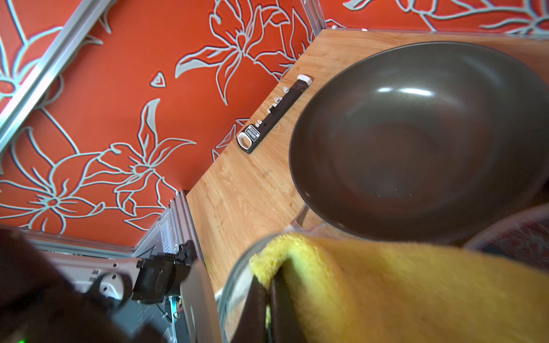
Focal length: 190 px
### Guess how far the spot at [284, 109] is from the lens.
0.559 m.

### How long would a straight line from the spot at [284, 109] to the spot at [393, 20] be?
0.329 m.

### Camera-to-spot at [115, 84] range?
0.483 m.

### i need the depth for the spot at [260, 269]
0.080 m.

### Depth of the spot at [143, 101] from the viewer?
0.529 m.

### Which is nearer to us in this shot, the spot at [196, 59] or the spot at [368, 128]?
The spot at [368, 128].

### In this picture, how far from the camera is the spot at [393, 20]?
0.472 m.

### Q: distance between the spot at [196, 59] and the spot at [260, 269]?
0.603 m.

